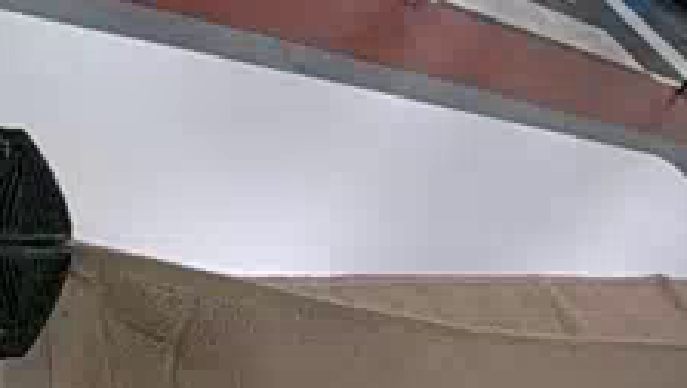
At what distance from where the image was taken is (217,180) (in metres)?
0.422

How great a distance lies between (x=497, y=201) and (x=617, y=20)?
6.063 metres

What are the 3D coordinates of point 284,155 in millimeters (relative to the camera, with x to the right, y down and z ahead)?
(-43, -27, 480)

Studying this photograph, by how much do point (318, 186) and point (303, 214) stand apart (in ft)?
0.122

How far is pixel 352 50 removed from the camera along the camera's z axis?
2786 millimetres

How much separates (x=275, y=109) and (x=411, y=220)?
13.3 cm

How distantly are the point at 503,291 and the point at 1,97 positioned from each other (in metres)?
0.365

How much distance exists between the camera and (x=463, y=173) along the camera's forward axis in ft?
1.973

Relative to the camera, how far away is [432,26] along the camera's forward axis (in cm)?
350.3

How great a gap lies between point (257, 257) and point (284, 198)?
6.5cm

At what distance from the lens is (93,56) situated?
0.442 metres

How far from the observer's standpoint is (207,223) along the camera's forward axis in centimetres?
39.1

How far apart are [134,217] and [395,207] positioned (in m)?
0.211

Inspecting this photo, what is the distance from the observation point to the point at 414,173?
55.7 cm

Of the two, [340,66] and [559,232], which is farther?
[340,66]

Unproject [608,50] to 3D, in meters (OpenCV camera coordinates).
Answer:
(1.905, -1.027, 5.059)

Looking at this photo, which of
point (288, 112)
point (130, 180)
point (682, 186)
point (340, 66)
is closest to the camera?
point (130, 180)

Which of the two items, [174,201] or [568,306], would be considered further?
[568,306]

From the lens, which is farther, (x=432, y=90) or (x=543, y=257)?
(x=432, y=90)

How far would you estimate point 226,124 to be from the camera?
46.8 centimetres

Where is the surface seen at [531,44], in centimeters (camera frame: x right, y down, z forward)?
(112.7, -89.7, 420.5)

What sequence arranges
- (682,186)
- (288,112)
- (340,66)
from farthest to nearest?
(340,66), (682,186), (288,112)

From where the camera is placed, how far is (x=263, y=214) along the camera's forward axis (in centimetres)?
42.3
